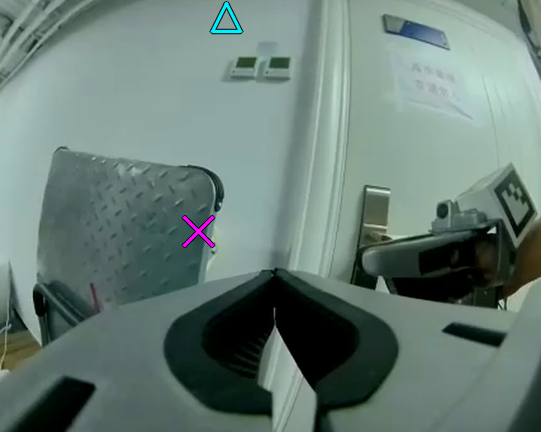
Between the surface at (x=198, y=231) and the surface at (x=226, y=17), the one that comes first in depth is the surface at (x=198, y=231).
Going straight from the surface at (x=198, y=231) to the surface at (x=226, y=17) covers 84.0 cm.
